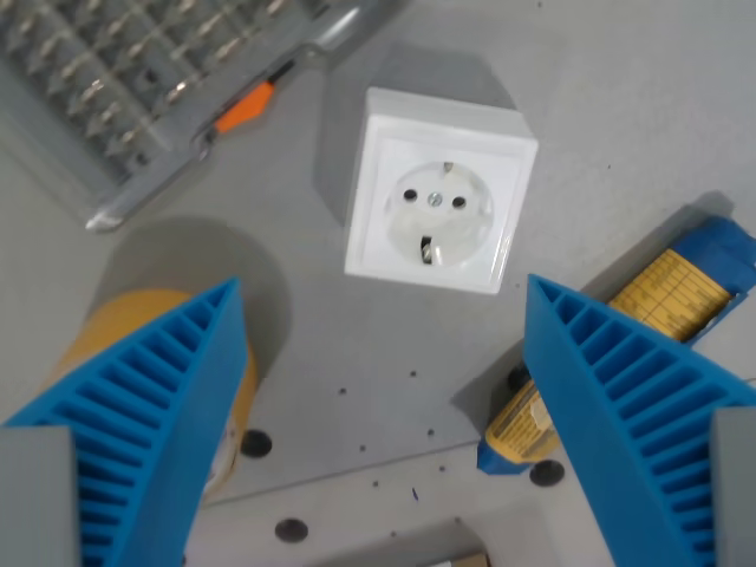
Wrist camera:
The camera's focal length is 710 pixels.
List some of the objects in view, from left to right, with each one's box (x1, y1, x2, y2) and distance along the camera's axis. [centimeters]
- orange screwdriver: [215, 60, 294, 133]; 27.0 cm
- white power socket: [345, 87, 537, 294]; 27.3 cm
- yellow blue battery: [478, 217, 756, 474]; 30.1 cm

